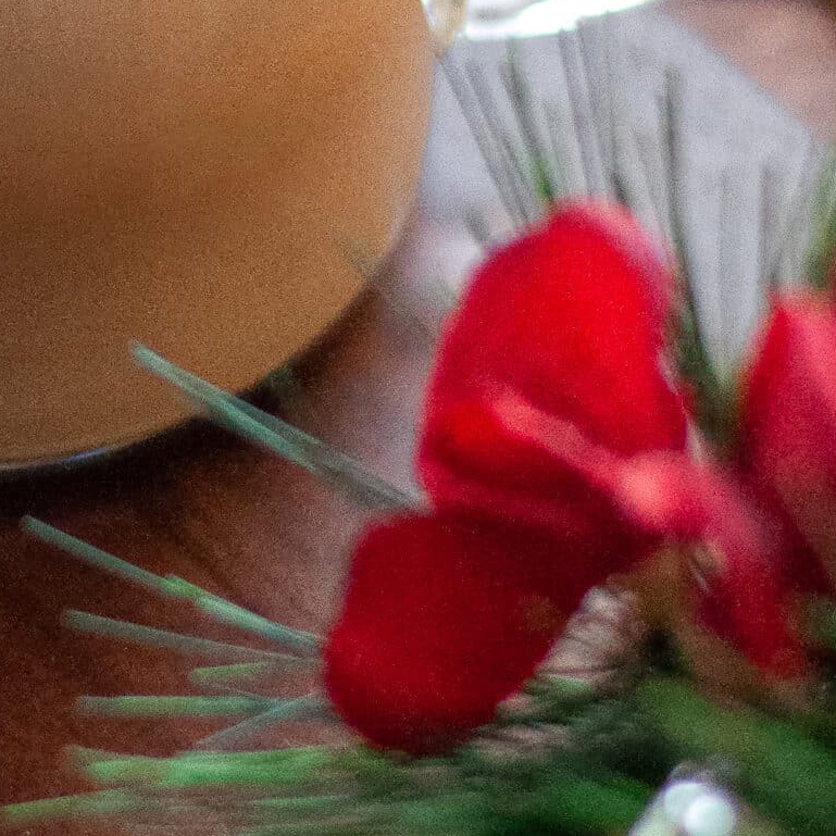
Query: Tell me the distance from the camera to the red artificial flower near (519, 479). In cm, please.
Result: 36.1 centimeters
